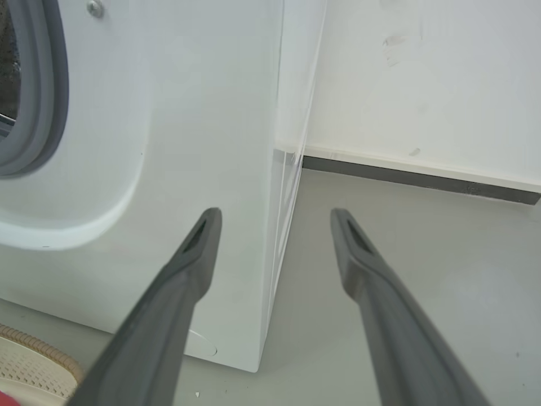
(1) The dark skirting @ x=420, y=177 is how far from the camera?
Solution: Approximately 800 millimeters.
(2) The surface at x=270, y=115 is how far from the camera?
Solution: Approximately 141 millimeters.
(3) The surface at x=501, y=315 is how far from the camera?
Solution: Approximately 525 millimeters.
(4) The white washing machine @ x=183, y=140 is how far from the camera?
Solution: Approximately 160 millimeters.
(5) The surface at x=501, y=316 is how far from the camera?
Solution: Approximately 523 millimeters.
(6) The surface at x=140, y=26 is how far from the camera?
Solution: Approximately 128 millimeters.
